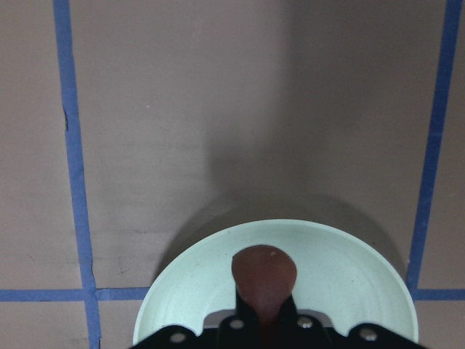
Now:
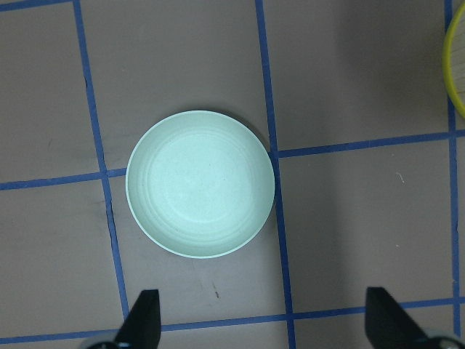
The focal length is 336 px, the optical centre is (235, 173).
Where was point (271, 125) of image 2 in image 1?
[419, 245]
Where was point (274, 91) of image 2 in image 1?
[439, 187]
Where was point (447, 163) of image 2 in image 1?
out of view
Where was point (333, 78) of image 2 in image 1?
out of view
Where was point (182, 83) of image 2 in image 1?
[266, 148]
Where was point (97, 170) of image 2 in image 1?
[78, 286]
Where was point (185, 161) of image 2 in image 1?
hidden
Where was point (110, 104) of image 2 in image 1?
[113, 170]
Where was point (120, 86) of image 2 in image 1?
[137, 139]
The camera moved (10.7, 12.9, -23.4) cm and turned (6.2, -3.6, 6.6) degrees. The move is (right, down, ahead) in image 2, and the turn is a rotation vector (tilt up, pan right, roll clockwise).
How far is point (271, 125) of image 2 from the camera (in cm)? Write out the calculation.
In image 1: (419, 245)
Lens distortion: small
With the camera's turn undone = (419, 245) rotated by (-6.2, 3.6, -6.6) degrees = (463, 263)
Parallax in x = 463 - 271 = 192 px
Pixels from centre = 463 - 235 = 228 px
Depth = (focal length * move right - pixels from centre * move ahead) / parallax = (336 * 10.7 - 228 * (-23.4)) / 192 = (3595.2 - (-5335.2)) / 192 = 8930.4 / 192 = 46.5 cm
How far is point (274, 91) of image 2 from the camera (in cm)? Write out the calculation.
In image 1: (439, 187)
Lens distortion: small
With the camera's turn undone = (439, 187) rotated by (-6.2, 3.6, -6.6) degrees = (473, 199)
Parallax in x = 473 - 274 = 199 px
Pixels from centre = 473 - 235 = 238 px
Depth = (focal length * move right - pixels from centre * move ahead) / parallax = (336 * 10.7 - 238 * (-23.4)) / 199 = (3595.2 - (-5569.2)) / 199 = 9164.4 / 199 = 46.1 cm
